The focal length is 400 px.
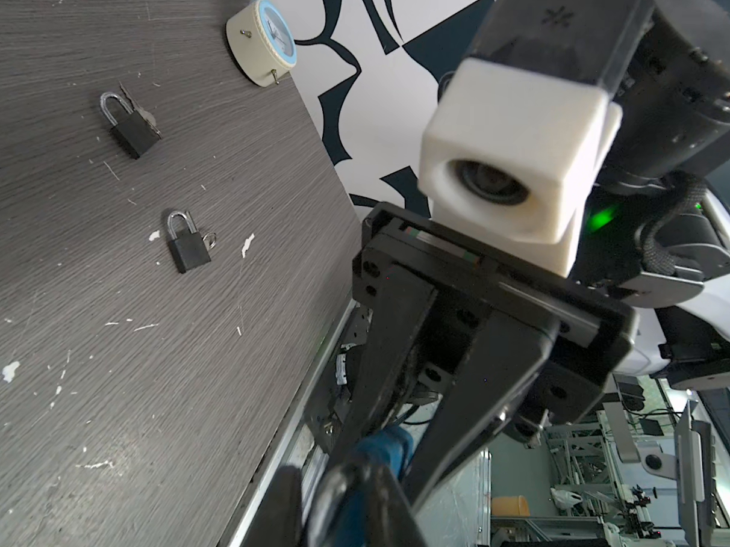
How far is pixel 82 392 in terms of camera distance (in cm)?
25.0

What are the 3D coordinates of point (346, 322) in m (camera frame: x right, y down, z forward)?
(-0.028, 0.063, 0.567)

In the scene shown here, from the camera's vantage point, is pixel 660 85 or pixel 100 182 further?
pixel 100 182

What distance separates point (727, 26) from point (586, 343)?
13.4cm

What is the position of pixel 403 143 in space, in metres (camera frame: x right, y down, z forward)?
(0.062, -0.206, 0.681)

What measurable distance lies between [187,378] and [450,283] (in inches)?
10.25

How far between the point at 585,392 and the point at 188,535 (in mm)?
288

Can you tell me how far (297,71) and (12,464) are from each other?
0.625 meters

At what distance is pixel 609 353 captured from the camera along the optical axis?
0.143 m

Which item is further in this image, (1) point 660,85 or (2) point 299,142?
(2) point 299,142

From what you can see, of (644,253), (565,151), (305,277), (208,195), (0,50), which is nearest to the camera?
(565,151)

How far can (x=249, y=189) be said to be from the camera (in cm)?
45.3

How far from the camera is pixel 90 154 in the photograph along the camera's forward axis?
0.290 meters

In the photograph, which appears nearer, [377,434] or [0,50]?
[377,434]

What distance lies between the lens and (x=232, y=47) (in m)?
0.474

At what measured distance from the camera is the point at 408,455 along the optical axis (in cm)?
12.6

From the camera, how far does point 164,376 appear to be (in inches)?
11.95

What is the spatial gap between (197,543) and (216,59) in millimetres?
455

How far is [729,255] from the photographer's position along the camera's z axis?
10.17 inches

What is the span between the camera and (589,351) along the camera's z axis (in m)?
0.148

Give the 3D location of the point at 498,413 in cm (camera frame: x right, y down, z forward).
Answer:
(4.0, 3.9, 12.9)

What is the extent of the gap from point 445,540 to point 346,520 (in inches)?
26.76

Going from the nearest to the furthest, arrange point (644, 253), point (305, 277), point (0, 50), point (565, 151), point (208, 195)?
point (565, 151)
point (644, 253)
point (0, 50)
point (208, 195)
point (305, 277)
